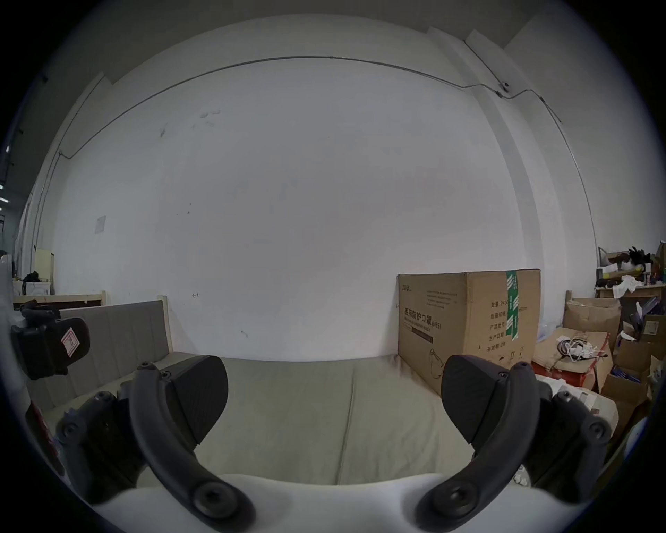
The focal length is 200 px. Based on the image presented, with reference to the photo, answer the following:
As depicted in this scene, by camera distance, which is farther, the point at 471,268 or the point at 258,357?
the point at 471,268

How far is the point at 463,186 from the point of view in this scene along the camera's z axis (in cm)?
122.7

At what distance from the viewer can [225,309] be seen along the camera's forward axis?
1.07 m

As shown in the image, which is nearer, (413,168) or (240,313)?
(240,313)

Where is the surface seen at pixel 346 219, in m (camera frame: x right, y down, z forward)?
(0.083, -0.286, 1.162)

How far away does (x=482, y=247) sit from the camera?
48.52 inches

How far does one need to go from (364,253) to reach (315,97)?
4.393ft

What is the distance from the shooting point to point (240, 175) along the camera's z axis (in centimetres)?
112.9

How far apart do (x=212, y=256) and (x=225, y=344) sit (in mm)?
555

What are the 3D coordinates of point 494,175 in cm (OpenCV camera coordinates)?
(146.3, -82.3, 126.0)

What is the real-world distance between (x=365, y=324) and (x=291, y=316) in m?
0.44

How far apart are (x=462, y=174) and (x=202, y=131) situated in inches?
83.88

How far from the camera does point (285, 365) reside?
1.00 m

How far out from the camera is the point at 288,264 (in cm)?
112.3

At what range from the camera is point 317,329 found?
1113 mm

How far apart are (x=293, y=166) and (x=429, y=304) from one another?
112.3 centimetres

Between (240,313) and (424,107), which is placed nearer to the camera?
(240,313)

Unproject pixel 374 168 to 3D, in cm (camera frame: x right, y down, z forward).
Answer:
(27.9, -65.6, 119.0)

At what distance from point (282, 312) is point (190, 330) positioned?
0.67 m

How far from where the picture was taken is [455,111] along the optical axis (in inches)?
49.77

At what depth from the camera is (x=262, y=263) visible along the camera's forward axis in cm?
111.0
